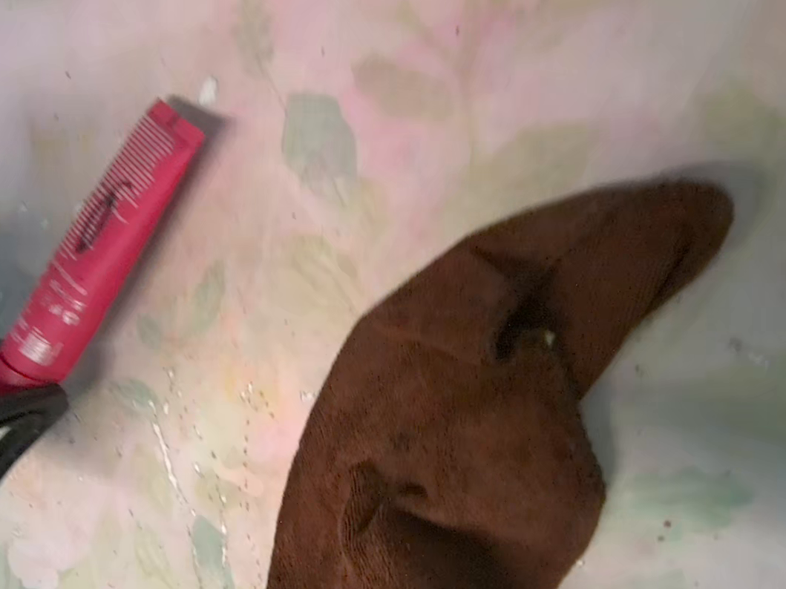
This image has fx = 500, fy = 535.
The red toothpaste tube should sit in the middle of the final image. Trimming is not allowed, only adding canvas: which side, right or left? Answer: Left.
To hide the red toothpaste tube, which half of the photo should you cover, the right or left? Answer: Left.
